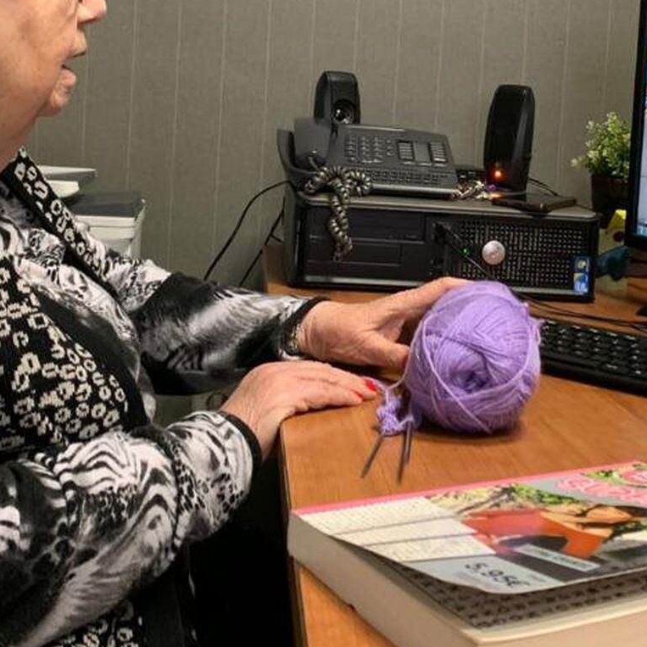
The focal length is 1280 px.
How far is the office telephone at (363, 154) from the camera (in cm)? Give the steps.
Edge pixels: (286, 149), (456, 169)
Real size across the line of sight ≈ 27.7 cm
Size in pixels = √((456 - 286)² + (169 - 149)²) = 171 px
Distance from the camera = focal length · real size / size in pixels = 1280 · 27.7 / 171 = 207.3 cm
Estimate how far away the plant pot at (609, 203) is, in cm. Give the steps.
Edge pixels: (605, 173), (605, 227)
Real size across the line of sight ≈ 9.7 cm
Size in pixels = 227 - 173 = 54 px
Distance from the camera = focal length · real size / size in pixels = 1280 · 9.7 / 54 = 229.9 cm
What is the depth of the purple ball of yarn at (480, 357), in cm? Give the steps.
Edge pixels: (472, 282), (472, 434)
Real size across the line of sight ≈ 14.5 cm
Size in pixels = 434 - 282 = 152 px
Distance from the camera = focal length · real size / size in pixels = 1280 · 14.5 / 152 = 122.1 cm
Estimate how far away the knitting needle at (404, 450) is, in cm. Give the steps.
Edge pixels: (409, 426), (401, 482)
Real size across the line of sight ≈ 5.1 cm
Size in pixels = √((409 - 401)² + (482 - 426)²) = 57 px
Distance from the camera = focal length · real size / size in pixels = 1280 · 5.1 / 57 = 114.5 cm
